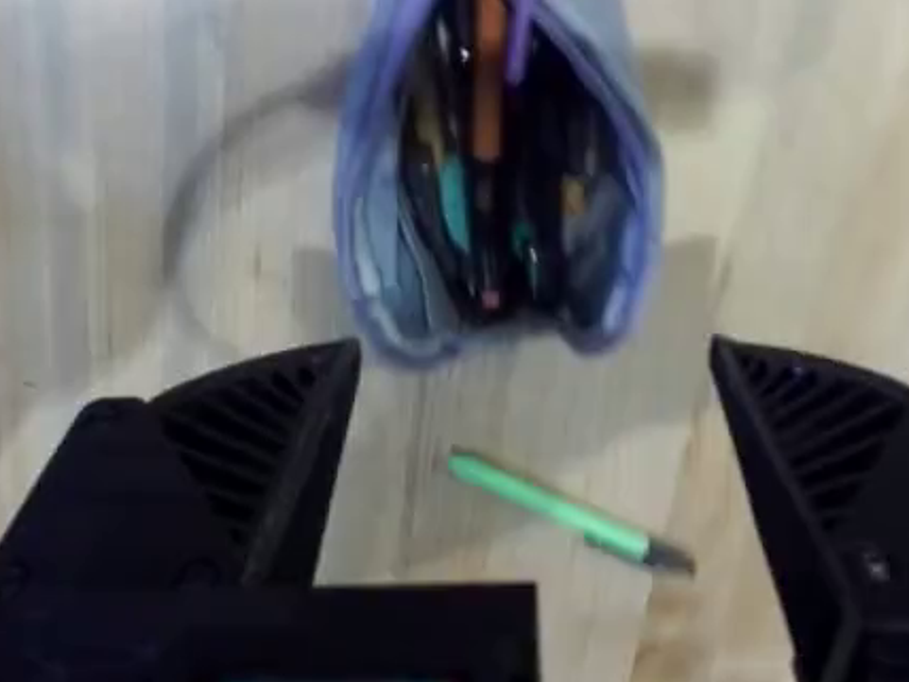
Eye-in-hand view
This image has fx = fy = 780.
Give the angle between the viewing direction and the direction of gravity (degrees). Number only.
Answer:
22
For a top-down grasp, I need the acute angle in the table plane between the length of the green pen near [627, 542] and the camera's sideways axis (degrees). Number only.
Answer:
30
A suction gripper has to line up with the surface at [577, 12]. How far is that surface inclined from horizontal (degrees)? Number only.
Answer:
66
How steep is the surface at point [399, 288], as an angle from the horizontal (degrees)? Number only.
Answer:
64
